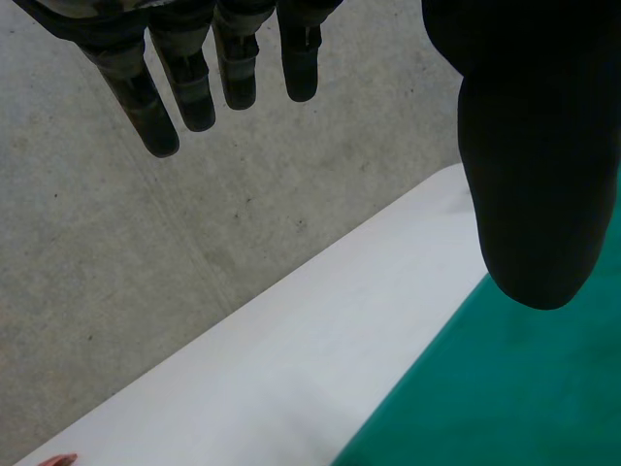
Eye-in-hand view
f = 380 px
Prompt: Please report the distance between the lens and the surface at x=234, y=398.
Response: About 17.0 inches.

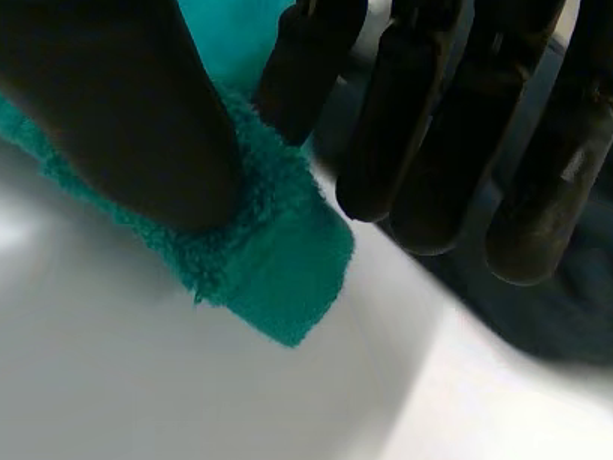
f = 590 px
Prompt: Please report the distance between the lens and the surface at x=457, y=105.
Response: About 5.1 inches.

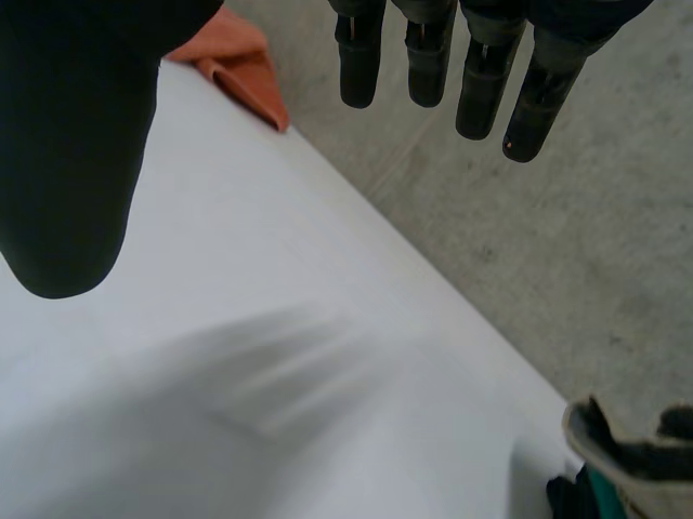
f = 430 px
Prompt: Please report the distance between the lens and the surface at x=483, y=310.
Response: About 25.6 inches.

